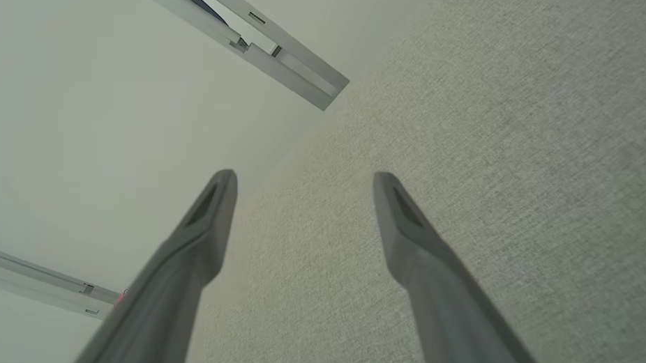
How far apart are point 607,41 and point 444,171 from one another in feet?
0.365

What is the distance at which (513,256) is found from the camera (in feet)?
0.598

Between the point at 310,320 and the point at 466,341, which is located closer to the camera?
the point at 466,341

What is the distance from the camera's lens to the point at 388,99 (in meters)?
0.333

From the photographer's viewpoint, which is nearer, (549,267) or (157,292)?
(157,292)

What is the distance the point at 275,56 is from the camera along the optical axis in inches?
28.11

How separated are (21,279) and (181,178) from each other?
61.9cm

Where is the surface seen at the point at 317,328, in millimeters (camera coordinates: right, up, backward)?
(-5, -110, -268)

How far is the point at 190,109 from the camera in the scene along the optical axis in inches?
29.81

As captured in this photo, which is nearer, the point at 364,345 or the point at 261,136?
the point at 364,345

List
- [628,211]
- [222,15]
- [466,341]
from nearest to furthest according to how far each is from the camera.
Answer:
[466,341], [628,211], [222,15]

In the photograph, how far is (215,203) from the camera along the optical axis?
0.092 metres

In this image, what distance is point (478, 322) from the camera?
68 mm

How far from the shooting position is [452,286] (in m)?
0.074

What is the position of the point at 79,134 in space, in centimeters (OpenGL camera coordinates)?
(-57.9, 10.9, -75.8)

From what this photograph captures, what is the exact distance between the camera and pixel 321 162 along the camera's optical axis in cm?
38.3

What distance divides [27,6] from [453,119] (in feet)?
2.603

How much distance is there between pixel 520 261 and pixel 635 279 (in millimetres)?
44

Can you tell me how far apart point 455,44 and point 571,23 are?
9.0cm

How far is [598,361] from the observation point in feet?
0.474

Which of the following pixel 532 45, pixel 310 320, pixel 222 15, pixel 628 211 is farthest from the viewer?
pixel 222 15

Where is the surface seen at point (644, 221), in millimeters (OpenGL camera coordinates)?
(130, -16, -148)

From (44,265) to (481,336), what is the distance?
1.320 meters
